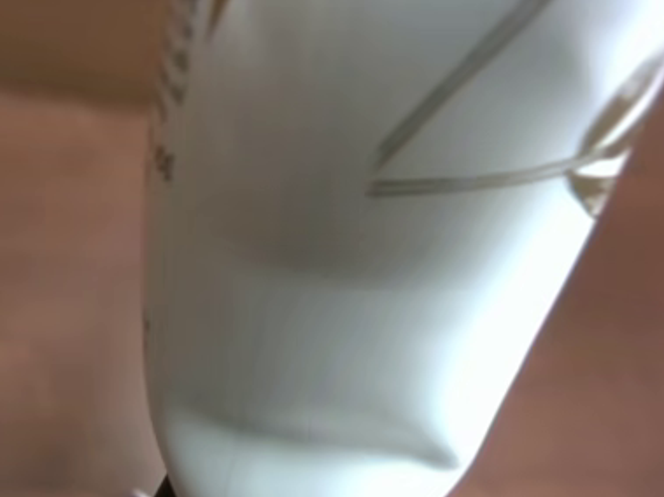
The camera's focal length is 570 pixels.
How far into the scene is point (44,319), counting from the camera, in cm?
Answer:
Roughly 47.6cm.
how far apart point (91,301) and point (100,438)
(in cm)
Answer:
Best guess: 12.2cm.
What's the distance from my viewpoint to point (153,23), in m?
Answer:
Close to 0.493m.
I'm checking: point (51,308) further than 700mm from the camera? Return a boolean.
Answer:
false
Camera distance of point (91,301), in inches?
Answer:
19.5in, roughly.
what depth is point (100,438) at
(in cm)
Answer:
I'd say 45.7cm.
